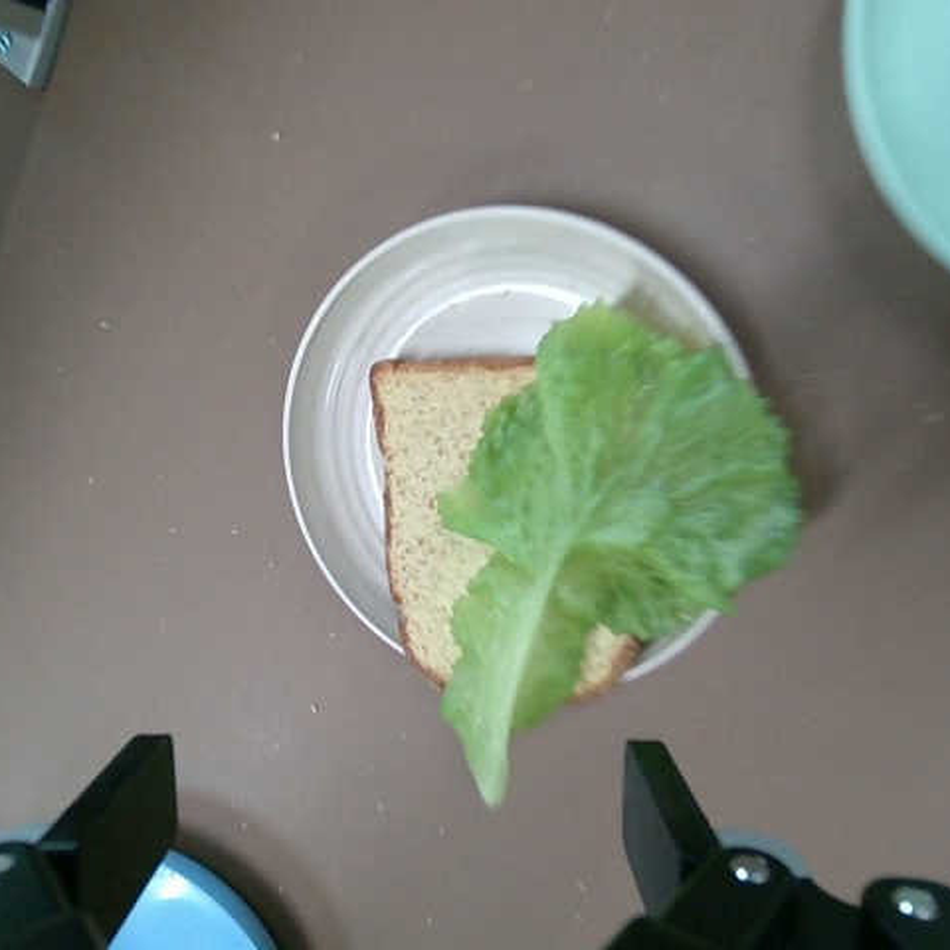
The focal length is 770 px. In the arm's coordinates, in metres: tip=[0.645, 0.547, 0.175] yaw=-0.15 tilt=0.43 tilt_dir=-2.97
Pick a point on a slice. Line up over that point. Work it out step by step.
Slice: at (424, 515)
Going straight down, the gripper lands at: (558, 570)
Gap right in the picture ≈ -0.066 m
Gap up in the picture ≈ 0.006 m
Picture right, in the arm's axes = (cos(yaw), sin(yaw)) = (cos(-0.15), sin(-0.15)) = (0.989, -0.149)
Picture up, in the arm's axes = (-sin(yaw), cos(yaw)) = (0.149, 0.989)
Move = gap right × picture right + gap up × picture up = -0.066 × (0.989, -0.149) + 0.006 × (0.149, 0.989) = (-0.064, 0.016) m
Goal = tip + move = (0.645, 0.547) + (-0.064, 0.016) = (0.581, 0.563) m
Distance to move = √((-0.064)² + 0.016²) = 0.066 m
Lined up already (within 0.02 m)? 0.066 ≥ 0.02, so no
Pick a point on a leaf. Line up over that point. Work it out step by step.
Leaf: at (630, 497)
Going straight down, the gripper lands at: (558, 570)
Gap right in the picture ≈ 0.021 m
Gap up in the picture ≈ 0.026 m
Picture right, in the arm's axes = (cos(yaw), sin(yaw)) = (cos(-0.15), sin(-0.15)) = (0.989, -0.149)
Picture up, in the arm's axes = (-sin(yaw), cos(yaw)) = (0.149, 0.989)
Move = gap right × picture right + gap up × picture up = 0.021 × (0.989, -0.149) + 0.026 × (0.149, 0.989) = (0.025, 0.023) m
Goal = tip + move = (0.645, 0.547) + (0.025, 0.023) = (0.670, 0.570) m
Distance to move = √(0.025² + 0.023²) = 0.034 m
Lined up already (within 0.02 m)? 0.034 ≥ 0.02, so no
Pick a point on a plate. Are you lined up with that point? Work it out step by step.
Plate: at (347, 357)
Going straight down, the gripper lands at: (558, 570)
Gap right in the picture ≈ -0.107 m
Gap up in the picture ≈ 0.069 m
Picture right, in the arm's axes = (cos(yaw), sin(yaw)) = (cos(-0.15), sin(-0.15)) = (0.989, -0.149)
Picture up, in the arm's axes = (-sin(yaw), cos(yaw)) = (0.149, 0.989)
Move = gap right × picture right + gap up × picture up = -0.107 × (0.989, -0.149) + 0.069 × (0.149, 0.989) = (-0.096, 0.084) m
Goal = tip + move = (0.645, 0.547) + (-0.096, 0.084) = (0.549, 0.631) m
Distance to move = √((-0.096)² + 0.084²) = 0.128 m
Lined up (within 0.02 m)? 0.128 ≥ 0.02, so no
